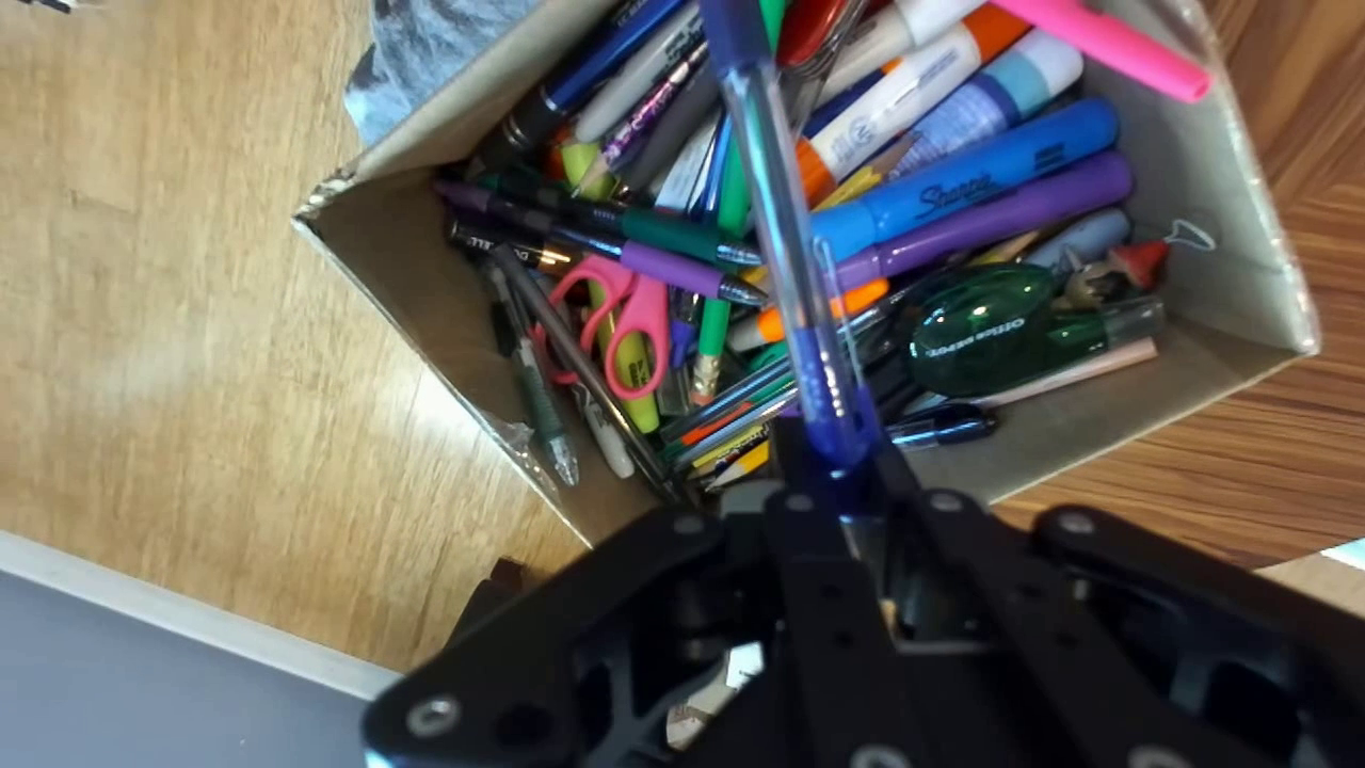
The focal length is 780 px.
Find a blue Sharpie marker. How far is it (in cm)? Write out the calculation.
Position in the image: (965, 176)
Edges: (953, 154), (975, 204)
Apparent size = √((975 − 953)² + (204 − 154)²) = 55 px
True size ≈ 1.8 cm
Depth = focal length × true size ÷ apparent size = 780 × 1.8 ÷ 55 = 25.5 cm
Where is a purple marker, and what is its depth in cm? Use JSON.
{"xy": [985, 220], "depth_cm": 26.2}
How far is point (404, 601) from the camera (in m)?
1.741
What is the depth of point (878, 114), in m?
0.260
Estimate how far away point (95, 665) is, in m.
1.577
